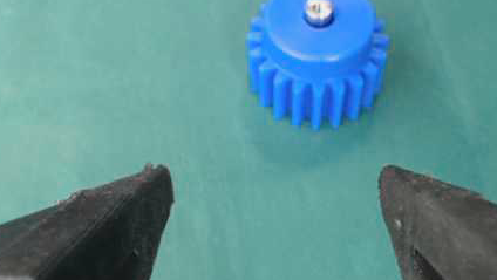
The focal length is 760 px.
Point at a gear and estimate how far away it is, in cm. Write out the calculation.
Position in the image: (318, 43)
Edge pixels: (247, 53), (386, 53)
Span in the image = 386 - 247 = 139 px
Actual span ≈ 6.2 cm
Distance from the camera = focal length * actual span / span in the image = 760 * 6.2 / 139 = 33.9 cm
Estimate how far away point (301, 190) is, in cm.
34.2
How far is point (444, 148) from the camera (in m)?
0.353
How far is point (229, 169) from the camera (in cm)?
34.6
